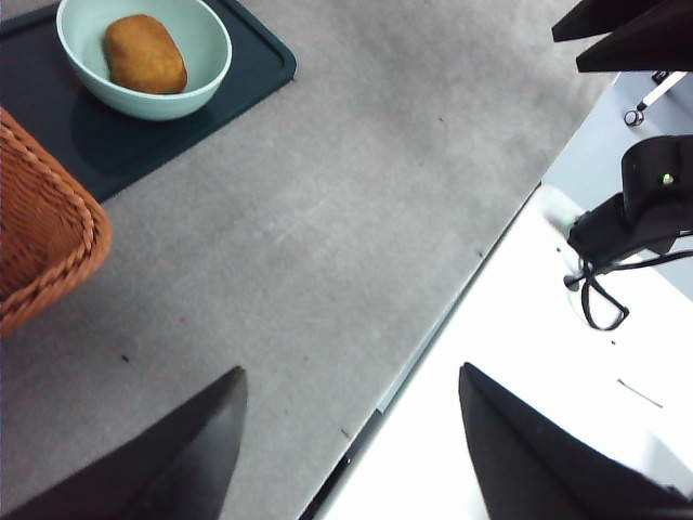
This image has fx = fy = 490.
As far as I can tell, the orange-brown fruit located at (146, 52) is 0.373 meters from the camera.
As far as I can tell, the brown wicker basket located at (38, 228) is 0.313 meters from the camera.
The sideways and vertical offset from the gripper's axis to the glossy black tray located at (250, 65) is 0.100 meters left and 0.081 meters up.
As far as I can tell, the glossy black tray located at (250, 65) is 0.470 meters from the camera.
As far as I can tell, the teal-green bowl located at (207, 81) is 0.405 meters from the camera.
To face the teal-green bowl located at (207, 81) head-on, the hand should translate 0.122 meters left and 0.067 meters up.
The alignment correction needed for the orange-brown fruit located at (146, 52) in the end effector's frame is 0.158 meters left and 0.088 meters up.
